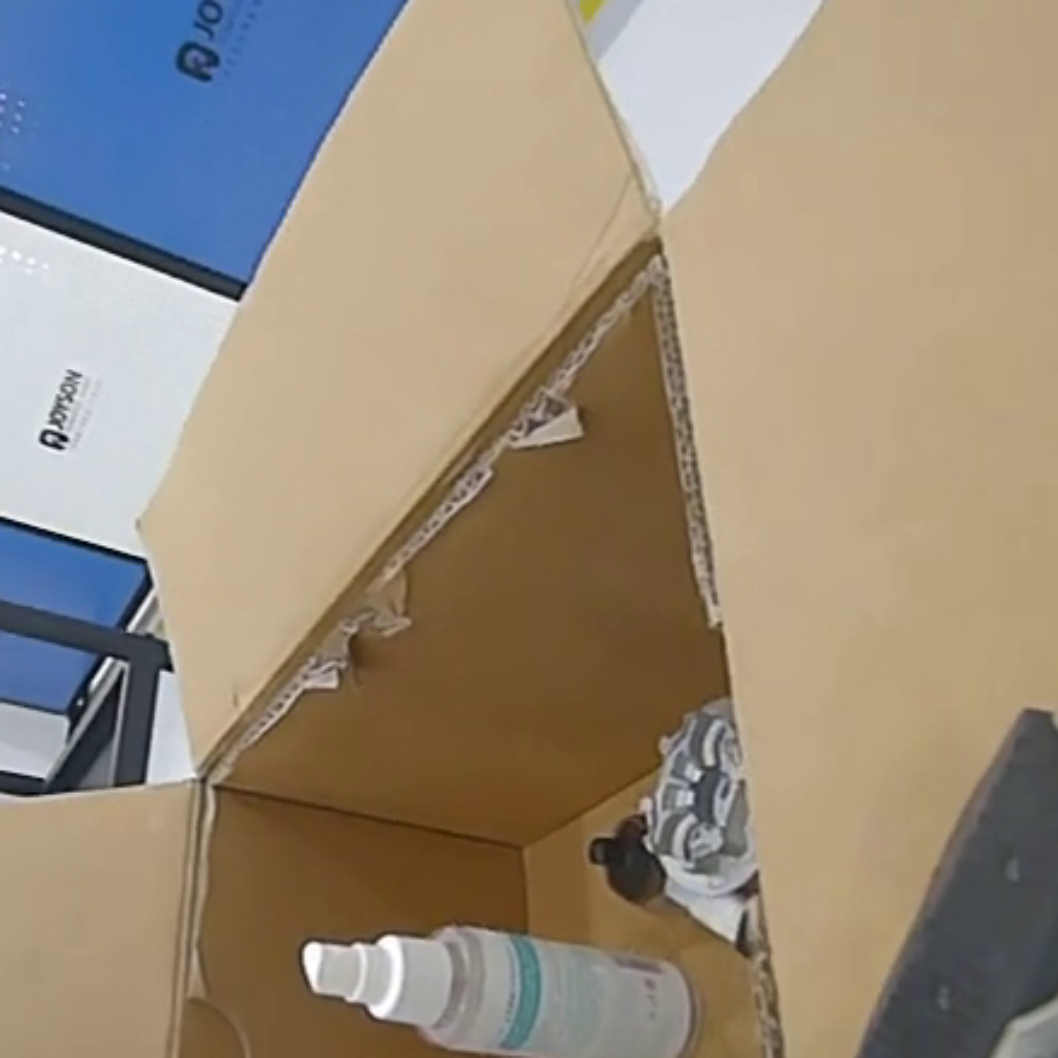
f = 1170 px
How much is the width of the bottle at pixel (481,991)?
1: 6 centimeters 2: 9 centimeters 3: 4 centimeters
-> 3: 4 centimeters
